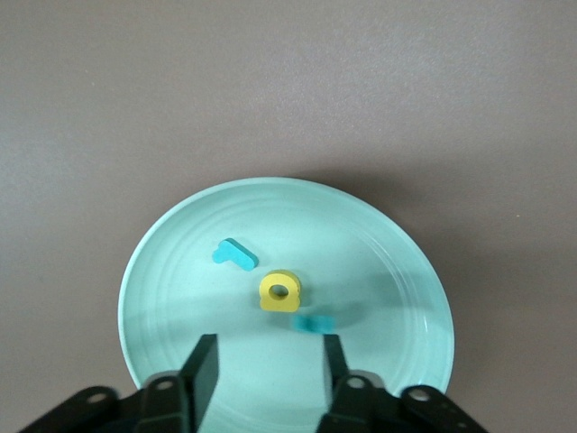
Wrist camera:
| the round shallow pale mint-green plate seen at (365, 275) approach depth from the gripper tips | 4.1 centimetres |
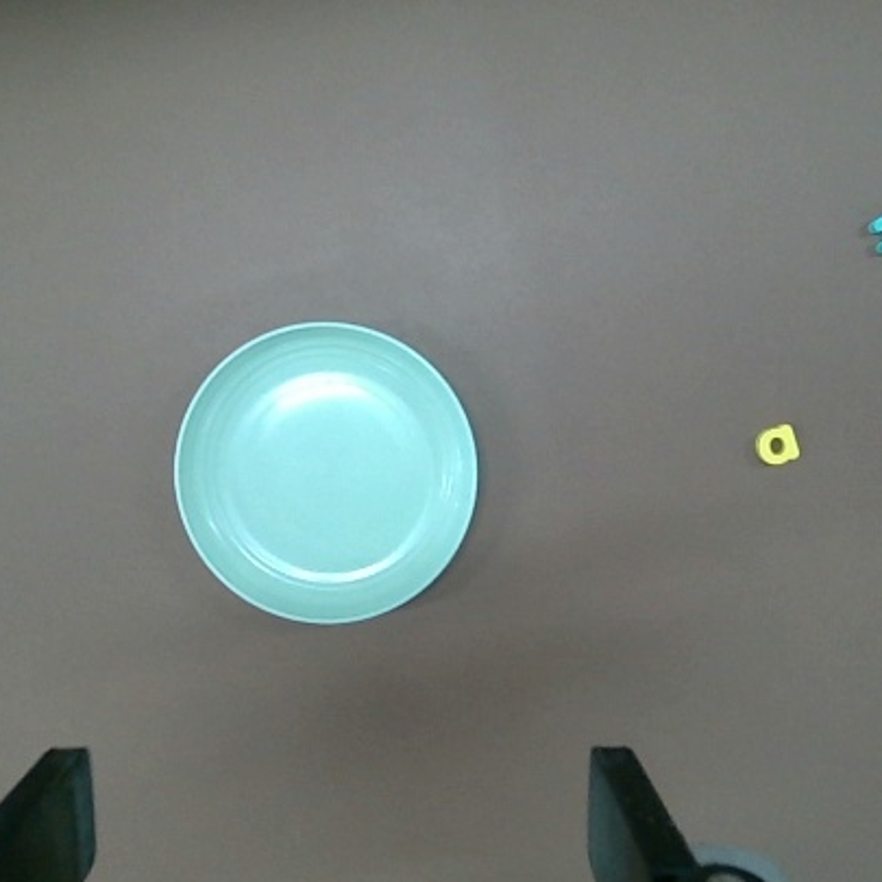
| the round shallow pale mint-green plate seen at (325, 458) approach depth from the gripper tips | 40.5 centimetres |
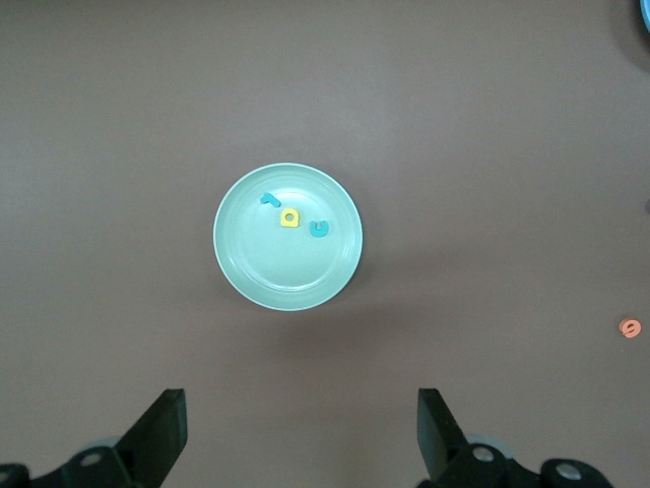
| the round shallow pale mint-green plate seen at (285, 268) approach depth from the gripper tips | 38.2 centimetres |
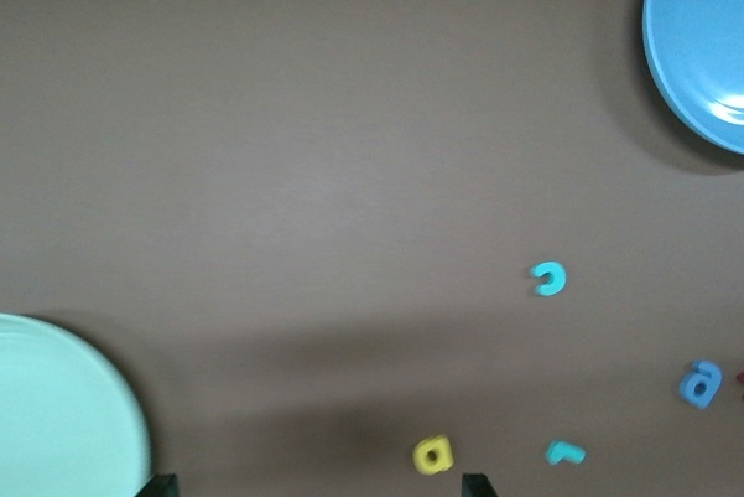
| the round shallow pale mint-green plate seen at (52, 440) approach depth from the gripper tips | 17.0 centimetres |
